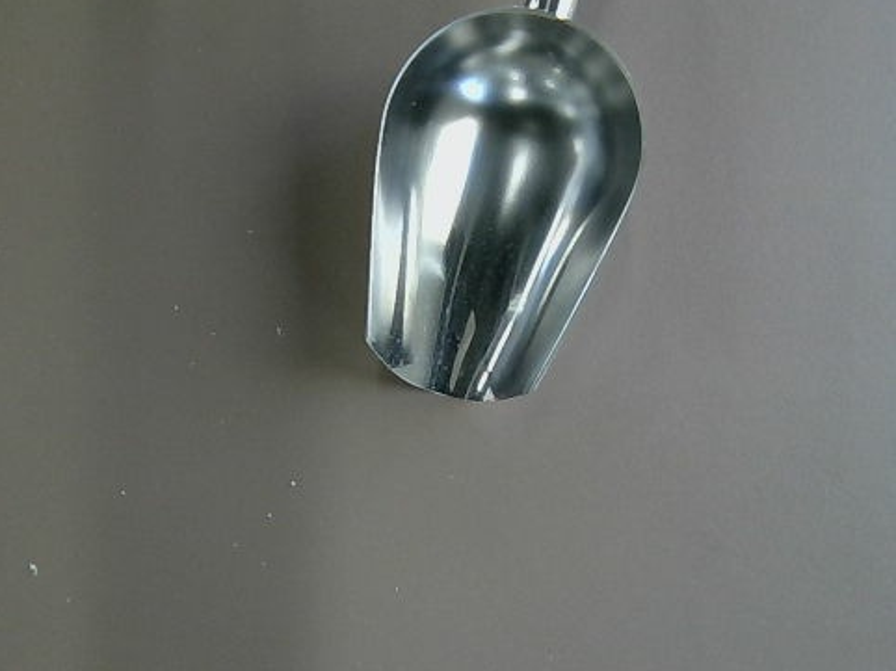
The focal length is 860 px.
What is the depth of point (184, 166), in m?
0.35
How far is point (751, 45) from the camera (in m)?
0.35
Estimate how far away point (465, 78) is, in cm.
31.9
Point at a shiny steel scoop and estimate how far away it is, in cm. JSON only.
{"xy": [512, 129], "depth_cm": 32.8}
